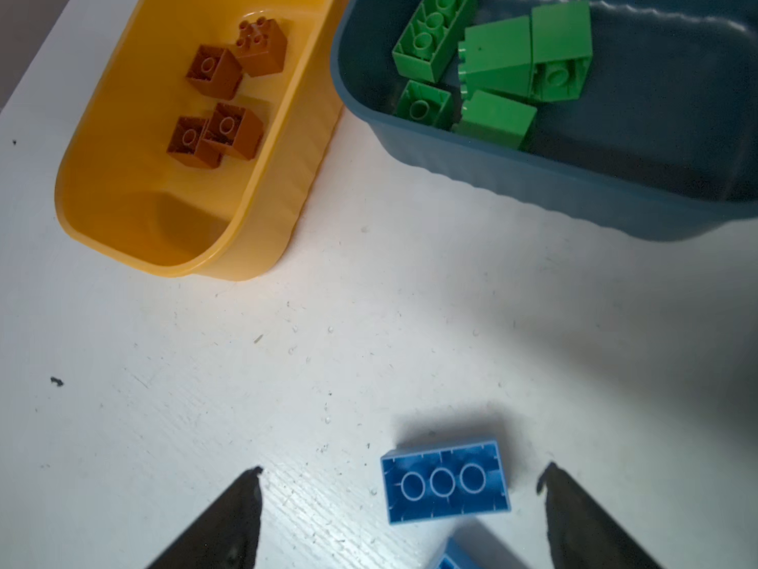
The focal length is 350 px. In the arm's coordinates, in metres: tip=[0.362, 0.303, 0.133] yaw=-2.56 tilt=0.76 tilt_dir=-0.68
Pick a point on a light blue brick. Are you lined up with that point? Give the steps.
Light blue brick: at (444, 482)
Spot straight below the gripper: (455, 431)
Offset right in the image ~ -0.005 m
Offset up in the image ~ -0.022 m
Image right, in the arm's axes = (cos(yaw), sin(yaw)) = (cos(-2.56), sin(-2.56)) = (-0.836, -0.549)
Image up, in the arm's axes = (-sin(yaw), cos(yaw)) = (0.549, -0.836)
Move = offset right * image right + offset up * image up = -0.005 * (-0.836, -0.549) + (-0.022) * (0.549, -0.836) = (-0.008, 0.021) m
New position = tip + move = (0.362, 0.303) + (-0.008, 0.021) = (0.354, 0.324) m
Length of the move = sqrt((-0.008)**2 + 0.021**2) = 0.022 m
Lined up (within 0.02 m)? 0.022 >= 0.02, so no
